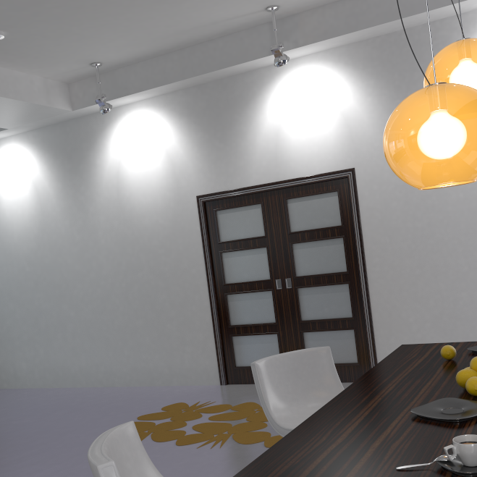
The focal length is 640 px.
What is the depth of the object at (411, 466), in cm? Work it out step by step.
Endpoints: (396, 470), (450, 456)
Real span ≈ 14.4 cm
Span in pixels = √((450 - 396)² + (470 - 456)²) = 56 px
Distance from the camera = focal length × real span / span in pixels = 640 × 14.4 / 56 = 164.6 cm
